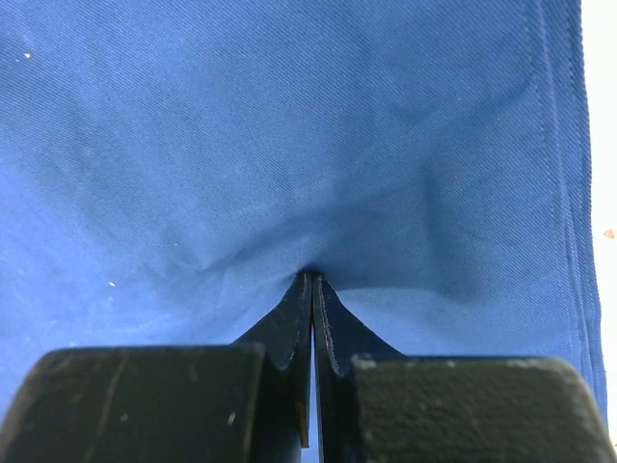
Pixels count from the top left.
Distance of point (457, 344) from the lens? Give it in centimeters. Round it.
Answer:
About 15cm
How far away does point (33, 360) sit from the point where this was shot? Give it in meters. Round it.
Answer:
About 0.21m
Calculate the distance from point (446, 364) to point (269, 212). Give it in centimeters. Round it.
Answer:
About 9cm
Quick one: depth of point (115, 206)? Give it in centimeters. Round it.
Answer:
About 13cm
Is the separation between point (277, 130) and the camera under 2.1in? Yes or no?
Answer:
No
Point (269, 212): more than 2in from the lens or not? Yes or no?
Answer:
Yes
